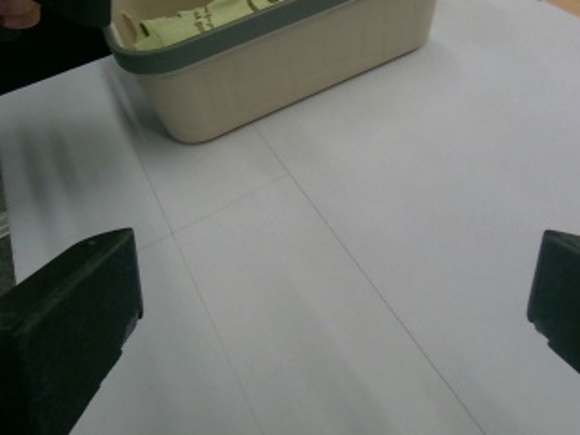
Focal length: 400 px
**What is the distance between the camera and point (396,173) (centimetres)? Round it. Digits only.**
27

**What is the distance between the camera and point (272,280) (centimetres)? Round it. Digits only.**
24

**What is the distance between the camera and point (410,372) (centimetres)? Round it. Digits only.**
20

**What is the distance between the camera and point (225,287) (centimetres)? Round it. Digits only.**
24

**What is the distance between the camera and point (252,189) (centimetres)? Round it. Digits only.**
28

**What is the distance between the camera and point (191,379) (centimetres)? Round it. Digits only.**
21

